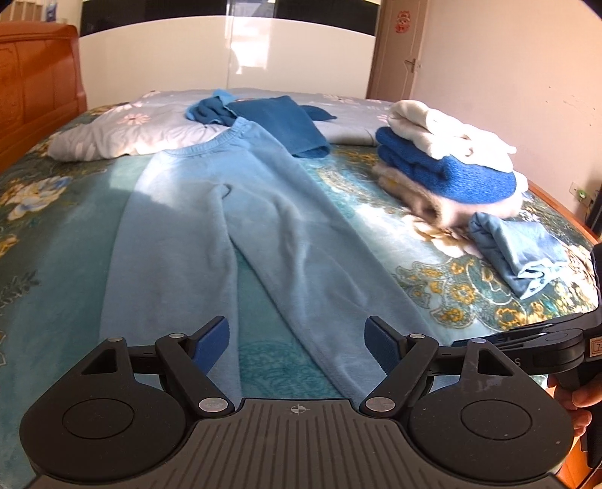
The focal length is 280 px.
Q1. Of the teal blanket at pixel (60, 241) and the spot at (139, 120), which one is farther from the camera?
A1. The spot at (139, 120).

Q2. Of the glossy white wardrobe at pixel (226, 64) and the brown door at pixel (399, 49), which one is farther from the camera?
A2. The brown door.

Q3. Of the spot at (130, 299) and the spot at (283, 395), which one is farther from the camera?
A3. The spot at (130, 299).

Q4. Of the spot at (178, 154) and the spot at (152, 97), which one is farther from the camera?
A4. The spot at (152, 97).

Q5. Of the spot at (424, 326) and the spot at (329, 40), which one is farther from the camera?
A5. The spot at (329, 40).

